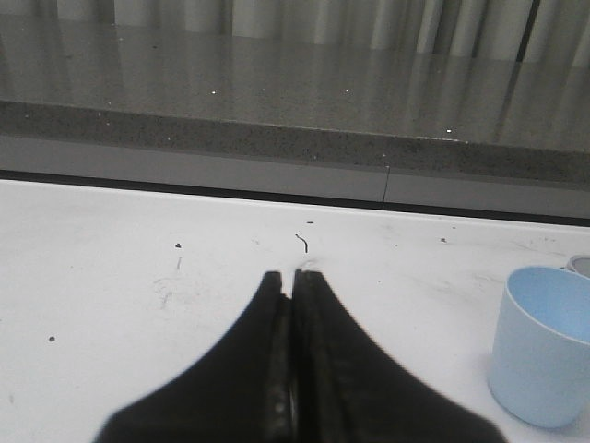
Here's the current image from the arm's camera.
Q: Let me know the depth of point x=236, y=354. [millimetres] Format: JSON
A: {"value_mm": 79}
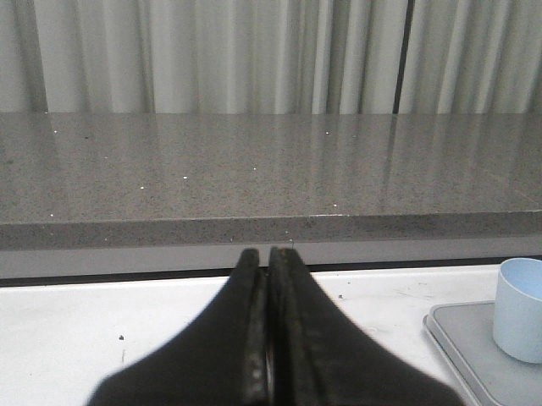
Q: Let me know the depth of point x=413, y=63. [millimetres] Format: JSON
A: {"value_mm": 1217}
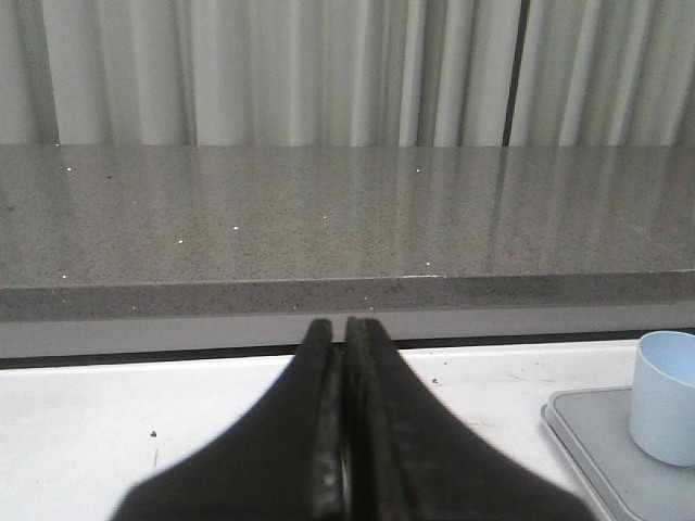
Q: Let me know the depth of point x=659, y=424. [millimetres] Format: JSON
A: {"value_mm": 405}
